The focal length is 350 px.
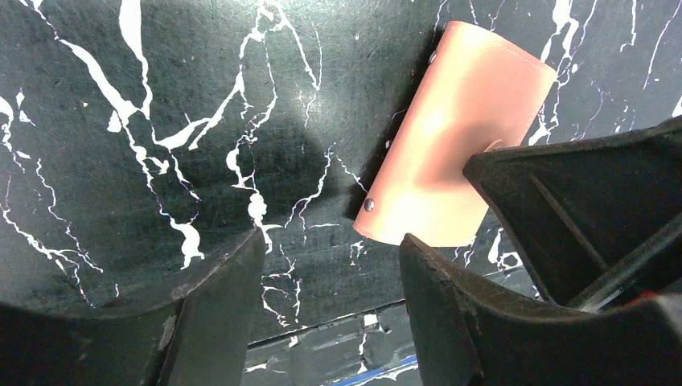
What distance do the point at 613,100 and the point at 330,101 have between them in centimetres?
19.1

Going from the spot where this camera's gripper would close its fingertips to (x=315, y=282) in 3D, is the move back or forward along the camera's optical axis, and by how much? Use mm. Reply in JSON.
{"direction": "forward", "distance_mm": 50}

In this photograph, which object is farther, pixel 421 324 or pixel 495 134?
pixel 495 134

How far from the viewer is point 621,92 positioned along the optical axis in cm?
21.8

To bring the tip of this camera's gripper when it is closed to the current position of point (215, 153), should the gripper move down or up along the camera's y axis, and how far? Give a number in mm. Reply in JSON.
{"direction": "up", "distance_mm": 36}

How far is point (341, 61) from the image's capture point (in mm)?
146

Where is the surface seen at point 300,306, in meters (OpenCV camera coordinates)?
(-0.020, 0.065, 0.204)

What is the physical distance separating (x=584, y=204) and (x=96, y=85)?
17.5cm

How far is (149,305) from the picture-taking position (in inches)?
2.74

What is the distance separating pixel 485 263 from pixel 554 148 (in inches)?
5.60

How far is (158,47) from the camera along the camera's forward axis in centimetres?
12.1

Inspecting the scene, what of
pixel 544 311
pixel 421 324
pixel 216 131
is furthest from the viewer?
pixel 216 131

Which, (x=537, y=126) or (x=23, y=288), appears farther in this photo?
(x=537, y=126)

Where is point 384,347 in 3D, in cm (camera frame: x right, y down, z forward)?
(3.6, 11.2, 25.6)

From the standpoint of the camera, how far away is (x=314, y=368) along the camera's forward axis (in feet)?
0.784

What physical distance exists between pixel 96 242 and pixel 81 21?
0.280ft

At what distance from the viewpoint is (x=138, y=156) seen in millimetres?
135

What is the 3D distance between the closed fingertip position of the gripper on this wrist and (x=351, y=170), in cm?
4.0

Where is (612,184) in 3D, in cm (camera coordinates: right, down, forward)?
(9.0, -0.4, 11.2)

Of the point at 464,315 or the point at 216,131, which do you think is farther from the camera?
the point at 216,131

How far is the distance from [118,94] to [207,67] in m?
0.033

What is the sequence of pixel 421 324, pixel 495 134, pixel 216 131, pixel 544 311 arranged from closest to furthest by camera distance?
pixel 544 311
pixel 421 324
pixel 216 131
pixel 495 134

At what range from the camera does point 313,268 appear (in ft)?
0.635

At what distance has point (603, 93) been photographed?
21.2 cm

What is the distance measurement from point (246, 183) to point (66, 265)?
8.2 cm

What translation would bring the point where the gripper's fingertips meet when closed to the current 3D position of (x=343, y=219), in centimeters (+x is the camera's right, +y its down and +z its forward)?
(0.7, -0.5, 3.6)

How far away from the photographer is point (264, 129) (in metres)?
0.148
